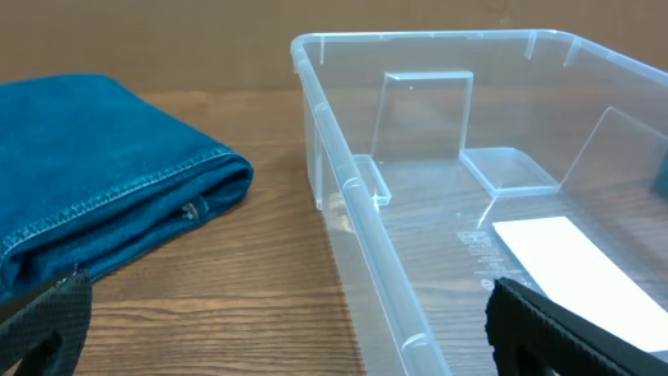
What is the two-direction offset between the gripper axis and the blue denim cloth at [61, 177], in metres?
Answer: Move the gripper 0.174 metres to the left and 0.088 metres down.
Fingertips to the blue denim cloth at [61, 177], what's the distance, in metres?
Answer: 0.281 metres in a straight line.
